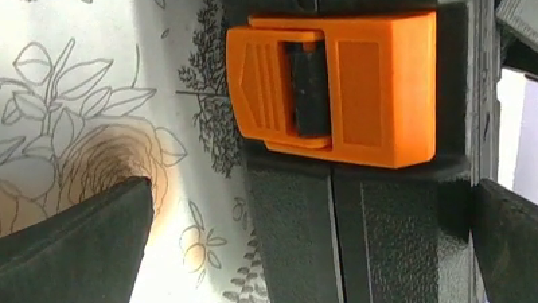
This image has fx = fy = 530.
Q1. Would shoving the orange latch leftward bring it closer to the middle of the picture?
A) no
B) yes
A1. B

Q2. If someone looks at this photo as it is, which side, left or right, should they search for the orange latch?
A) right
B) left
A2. A

